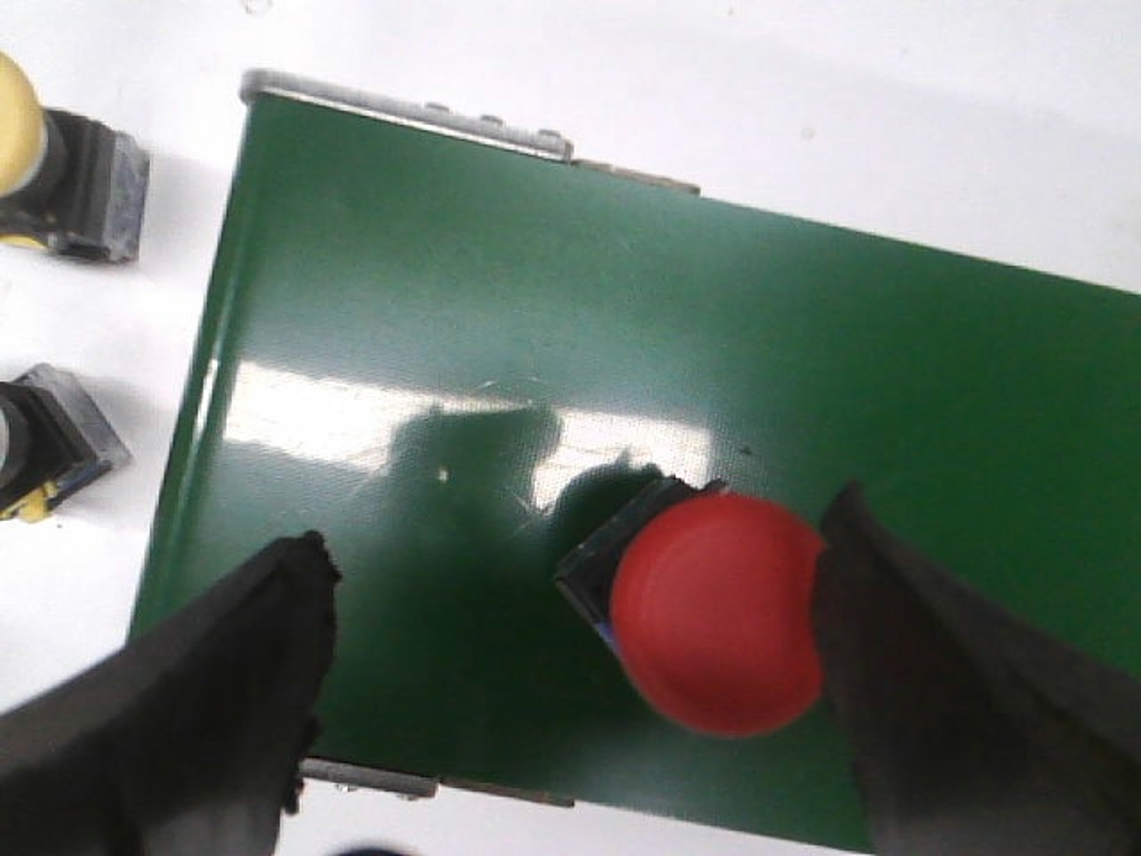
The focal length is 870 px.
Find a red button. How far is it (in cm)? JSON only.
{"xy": [710, 598], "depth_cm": 13.6}
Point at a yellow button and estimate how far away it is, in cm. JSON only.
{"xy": [22, 116], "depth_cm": 19.8}
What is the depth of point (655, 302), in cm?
21.5
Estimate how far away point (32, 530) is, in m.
0.265
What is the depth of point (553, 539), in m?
0.210
